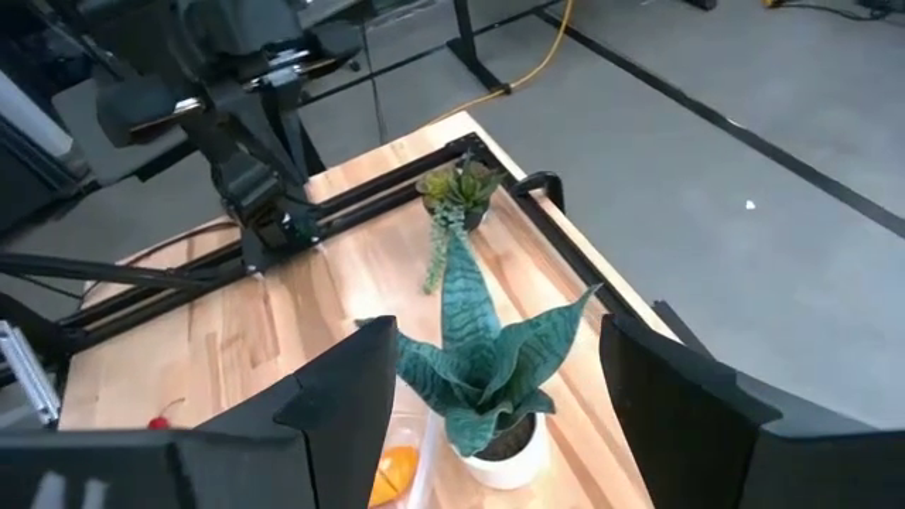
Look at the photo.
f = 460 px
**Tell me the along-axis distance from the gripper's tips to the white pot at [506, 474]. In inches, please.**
9.1

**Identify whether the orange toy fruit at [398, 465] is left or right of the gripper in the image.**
left

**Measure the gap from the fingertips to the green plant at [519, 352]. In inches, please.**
9.6

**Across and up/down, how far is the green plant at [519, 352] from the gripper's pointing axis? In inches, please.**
right by 1.3 and down by 5.3

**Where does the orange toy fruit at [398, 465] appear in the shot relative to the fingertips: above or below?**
below

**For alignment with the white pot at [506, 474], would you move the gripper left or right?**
right

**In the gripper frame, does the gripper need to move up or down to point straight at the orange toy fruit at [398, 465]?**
down

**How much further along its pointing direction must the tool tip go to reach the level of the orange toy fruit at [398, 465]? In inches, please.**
10.7

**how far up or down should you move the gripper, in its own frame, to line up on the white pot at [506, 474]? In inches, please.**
down by 11.2

